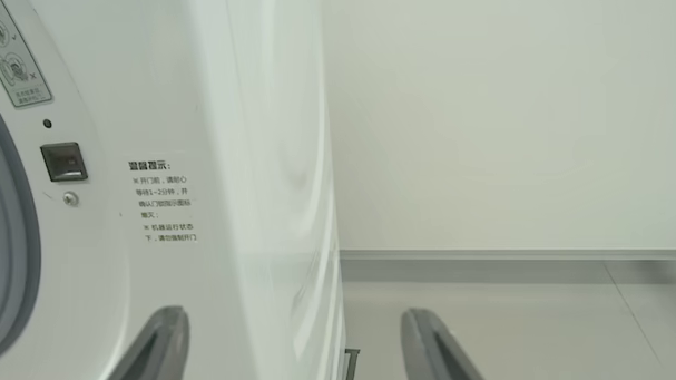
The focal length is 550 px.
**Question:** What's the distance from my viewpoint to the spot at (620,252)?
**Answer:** About 95.4 centimetres

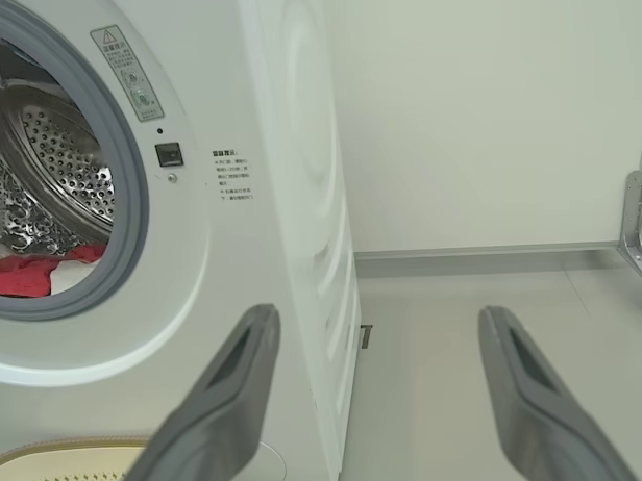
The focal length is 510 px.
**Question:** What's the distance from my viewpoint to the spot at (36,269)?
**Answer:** About 61.4 centimetres

